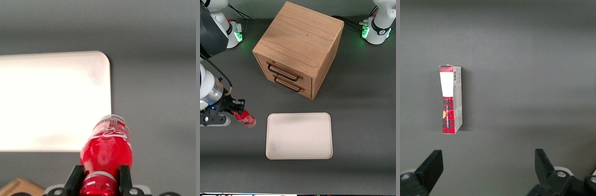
- What depth would a depth sensor at the camera report for the bottle seen at x=105, y=165?
- 150 millimetres
- Measure the straight-line distance from the bottle seen at x=105, y=165 to the tray seen at x=42, y=100.
- 454 millimetres
- please estimate depth for the tray seen at x=42, y=100
- 572 millimetres
- Check whether the distance from the camera to the spot at x=23, y=190 exceeds 300 millimetres. (yes/no)
- yes
- Depth of the spot at x=192, y=104 from the viewer?
- 516 millimetres
